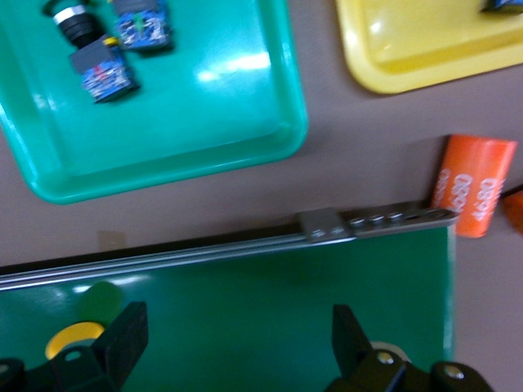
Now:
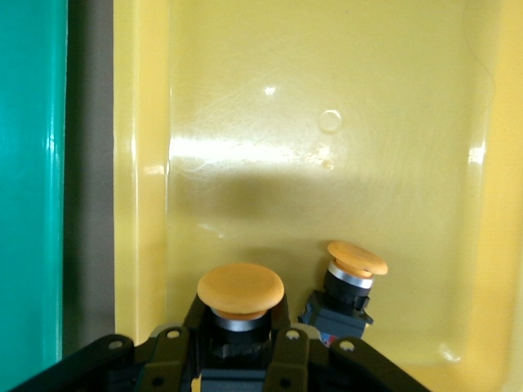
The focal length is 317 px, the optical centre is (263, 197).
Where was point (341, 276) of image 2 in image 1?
out of view
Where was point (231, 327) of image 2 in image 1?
out of view
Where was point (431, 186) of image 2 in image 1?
out of view
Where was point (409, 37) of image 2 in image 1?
out of view
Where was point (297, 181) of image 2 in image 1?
out of view
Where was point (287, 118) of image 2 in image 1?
out of view
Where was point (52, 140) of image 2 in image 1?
out of view
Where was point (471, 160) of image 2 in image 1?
out of view
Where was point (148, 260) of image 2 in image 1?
out of view
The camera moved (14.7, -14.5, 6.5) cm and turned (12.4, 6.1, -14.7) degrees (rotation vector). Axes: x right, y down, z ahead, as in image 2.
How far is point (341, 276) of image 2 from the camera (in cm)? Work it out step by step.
Match in image 1: out of view, so can't triangulate
Depth: about 19.7 cm
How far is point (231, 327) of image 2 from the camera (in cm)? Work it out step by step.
Match in image 1: out of view, so can't triangulate
Depth: about 12.6 cm
